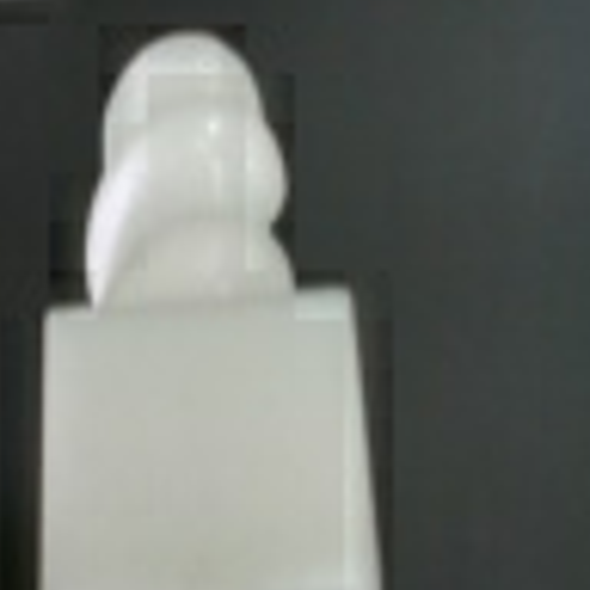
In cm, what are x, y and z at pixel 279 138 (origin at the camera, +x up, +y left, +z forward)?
(1.8, 0.3, 20.5)

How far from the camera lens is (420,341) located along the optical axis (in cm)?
21.1

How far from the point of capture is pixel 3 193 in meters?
0.193

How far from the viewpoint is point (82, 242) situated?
0.643ft

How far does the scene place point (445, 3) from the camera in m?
0.212

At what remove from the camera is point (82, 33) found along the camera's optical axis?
19.6cm

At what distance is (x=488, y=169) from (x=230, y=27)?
0.057 meters

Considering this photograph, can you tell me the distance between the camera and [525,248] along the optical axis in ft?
0.708

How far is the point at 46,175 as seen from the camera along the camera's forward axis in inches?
7.66

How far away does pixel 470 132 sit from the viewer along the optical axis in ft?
0.699

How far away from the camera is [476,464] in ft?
0.703

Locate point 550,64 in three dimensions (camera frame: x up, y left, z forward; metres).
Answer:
(0.027, -0.053, 0.216)

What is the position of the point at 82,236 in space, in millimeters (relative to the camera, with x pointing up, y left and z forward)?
(7, 43, 196)

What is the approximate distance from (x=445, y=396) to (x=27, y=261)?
3.53 inches
